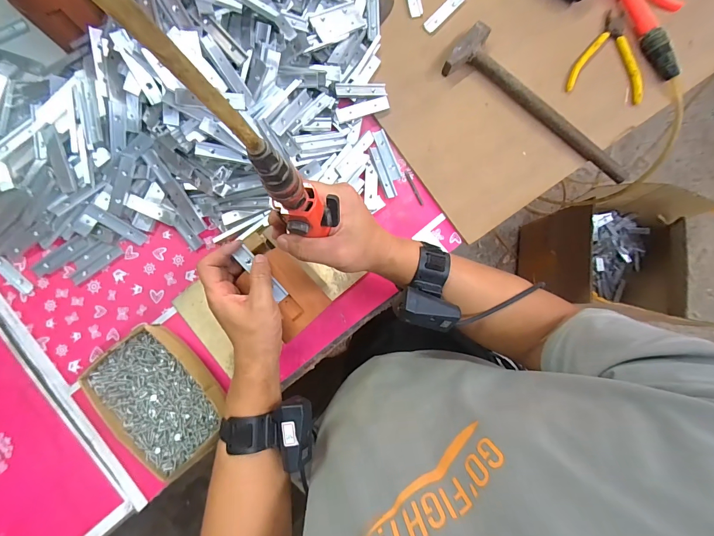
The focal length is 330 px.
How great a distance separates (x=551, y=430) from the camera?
24.2cm

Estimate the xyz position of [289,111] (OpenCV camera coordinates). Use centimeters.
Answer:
(-9.0, -21.0, 44.8)

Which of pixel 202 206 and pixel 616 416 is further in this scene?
pixel 202 206

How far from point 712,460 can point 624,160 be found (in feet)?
4.291

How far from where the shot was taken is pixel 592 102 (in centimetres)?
49.7

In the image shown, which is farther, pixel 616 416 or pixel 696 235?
pixel 696 235

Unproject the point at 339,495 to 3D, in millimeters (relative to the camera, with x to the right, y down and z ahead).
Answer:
(-16, 209, 305)

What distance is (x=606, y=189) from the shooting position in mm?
806

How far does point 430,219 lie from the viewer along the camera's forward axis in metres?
0.495

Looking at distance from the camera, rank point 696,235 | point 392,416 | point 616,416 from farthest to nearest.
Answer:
point 696,235 > point 392,416 > point 616,416

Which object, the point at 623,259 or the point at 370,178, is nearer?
the point at 370,178

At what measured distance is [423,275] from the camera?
1.212ft

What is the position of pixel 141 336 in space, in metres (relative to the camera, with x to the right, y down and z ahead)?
(-0.277, 0.088, 0.428)

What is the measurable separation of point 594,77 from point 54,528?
977 mm

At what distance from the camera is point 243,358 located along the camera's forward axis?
363 mm

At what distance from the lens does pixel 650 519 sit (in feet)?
0.562

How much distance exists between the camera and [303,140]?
461mm

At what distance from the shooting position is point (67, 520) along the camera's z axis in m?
0.442

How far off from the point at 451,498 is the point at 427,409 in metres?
0.109

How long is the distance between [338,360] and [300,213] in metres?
0.354

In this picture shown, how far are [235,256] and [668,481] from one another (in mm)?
396

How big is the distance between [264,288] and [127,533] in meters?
1.243

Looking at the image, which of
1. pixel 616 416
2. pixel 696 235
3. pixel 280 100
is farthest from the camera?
pixel 696 235
